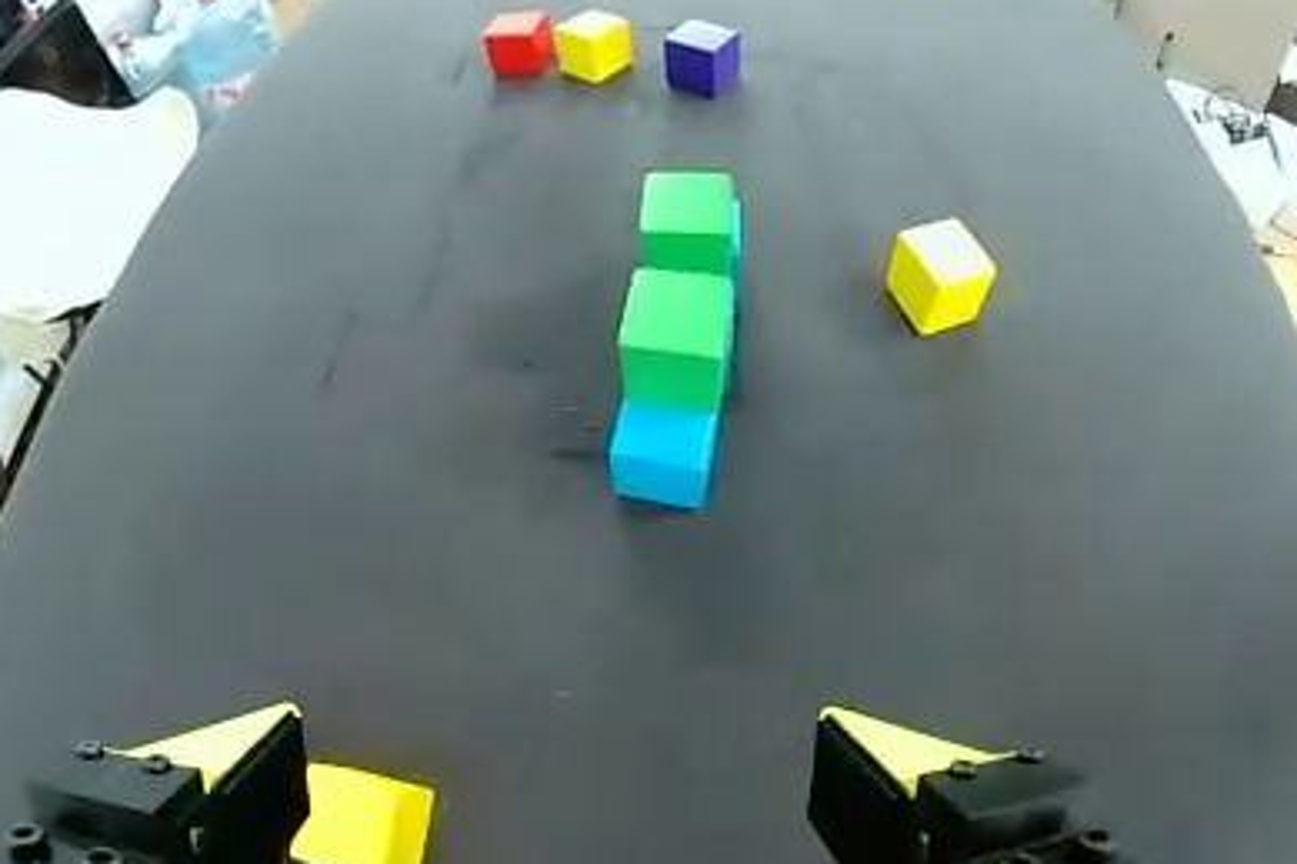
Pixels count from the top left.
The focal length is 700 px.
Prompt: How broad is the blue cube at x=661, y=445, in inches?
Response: roughly 1.2 in

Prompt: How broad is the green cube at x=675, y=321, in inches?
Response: roughly 1.2 in

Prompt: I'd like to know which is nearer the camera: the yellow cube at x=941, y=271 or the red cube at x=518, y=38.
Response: the yellow cube

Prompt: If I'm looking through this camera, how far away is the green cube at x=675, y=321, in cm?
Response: roughly 19.8 cm

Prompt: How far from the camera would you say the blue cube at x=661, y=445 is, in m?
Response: roughly 0.213 m

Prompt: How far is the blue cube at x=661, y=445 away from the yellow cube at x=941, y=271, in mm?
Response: roughly 128 mm

